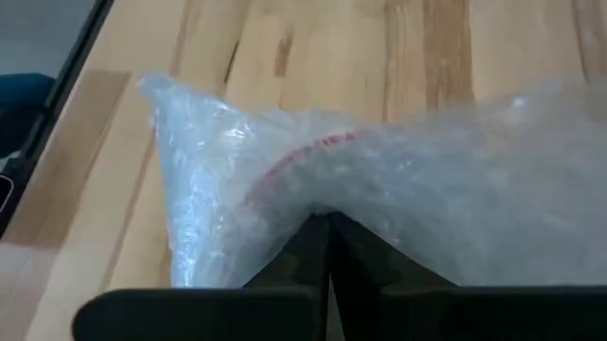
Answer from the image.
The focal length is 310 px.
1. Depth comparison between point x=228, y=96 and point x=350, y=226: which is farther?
point x=228, y=96
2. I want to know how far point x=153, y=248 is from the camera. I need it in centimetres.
16.2 cm
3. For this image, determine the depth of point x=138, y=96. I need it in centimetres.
19.4 cm
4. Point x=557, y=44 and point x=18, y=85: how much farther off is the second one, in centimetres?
3.2 cm
